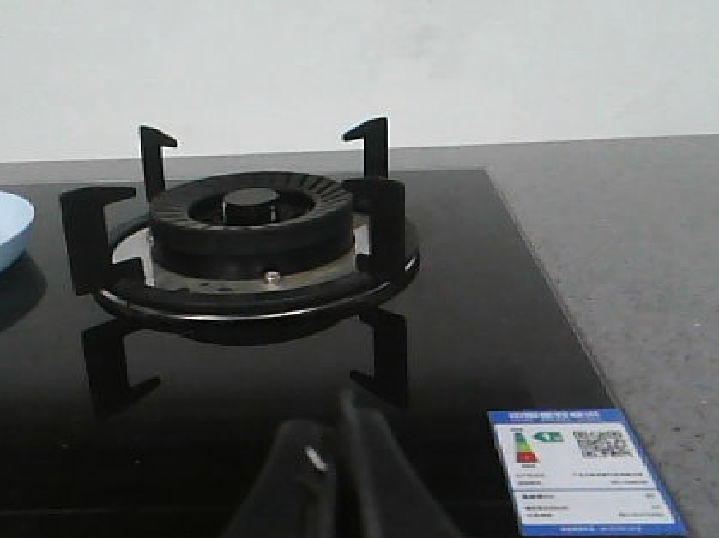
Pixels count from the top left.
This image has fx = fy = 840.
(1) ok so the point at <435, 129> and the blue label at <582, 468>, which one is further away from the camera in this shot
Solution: the point at <435, 129>
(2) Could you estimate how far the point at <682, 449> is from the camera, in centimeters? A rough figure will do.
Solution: 29 cm
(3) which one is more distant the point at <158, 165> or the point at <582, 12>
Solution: the point at <582, 12>
